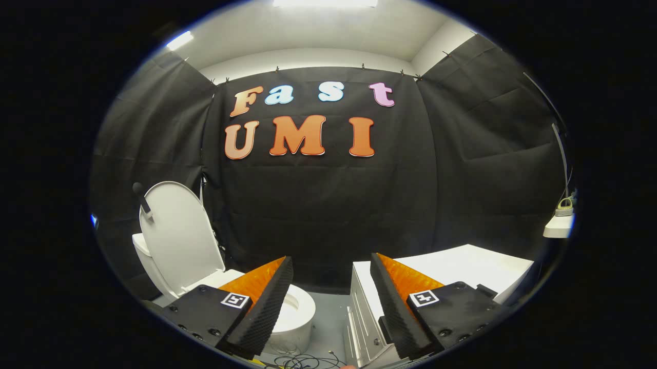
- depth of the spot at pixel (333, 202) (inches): 44.2
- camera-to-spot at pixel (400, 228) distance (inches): 42.9
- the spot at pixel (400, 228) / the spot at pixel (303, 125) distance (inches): 42.5
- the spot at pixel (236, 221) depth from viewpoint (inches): 47.4
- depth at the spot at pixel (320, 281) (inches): 46.9
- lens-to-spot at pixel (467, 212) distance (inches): 30.3
